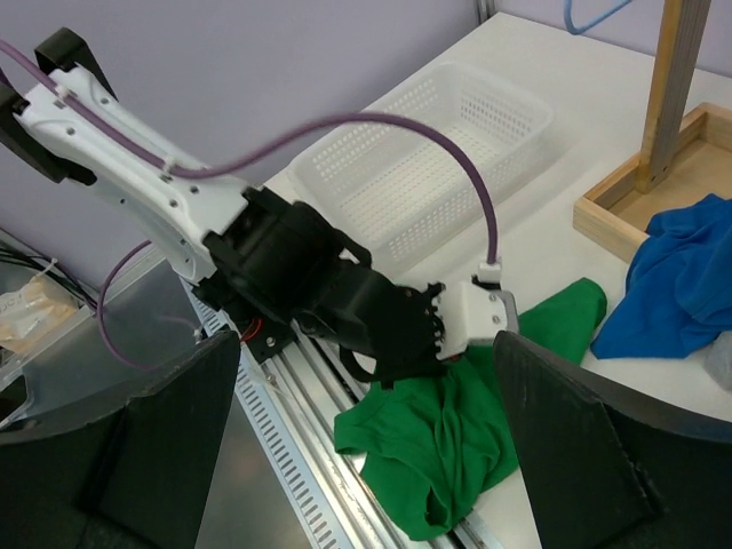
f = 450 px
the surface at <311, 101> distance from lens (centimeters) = 90.4
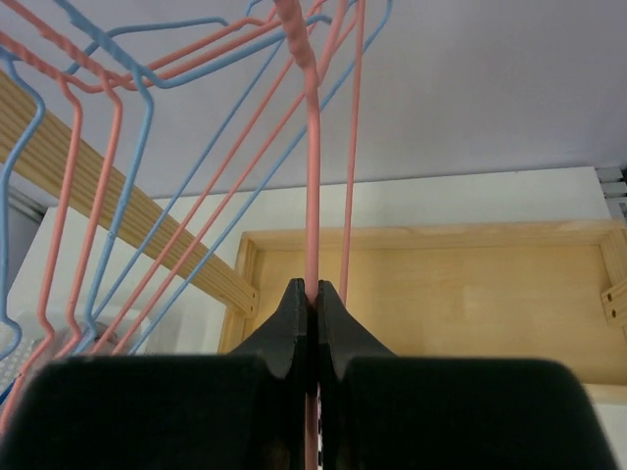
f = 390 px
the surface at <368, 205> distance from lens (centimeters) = 69.0
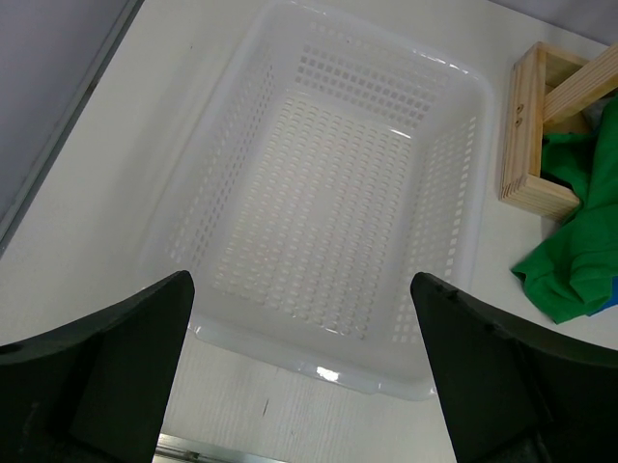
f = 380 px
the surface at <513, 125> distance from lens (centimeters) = 50.8
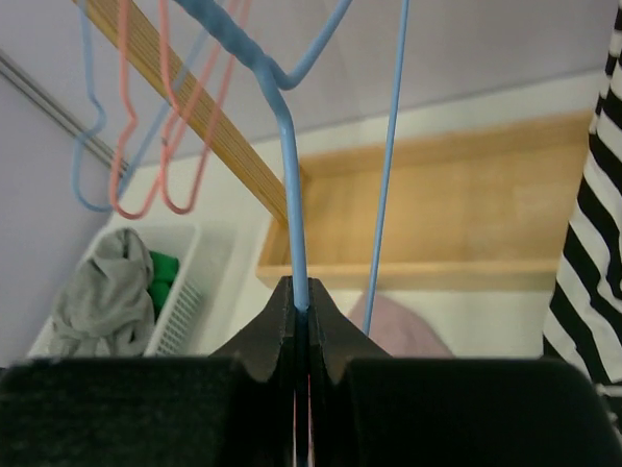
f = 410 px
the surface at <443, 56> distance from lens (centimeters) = 65.0
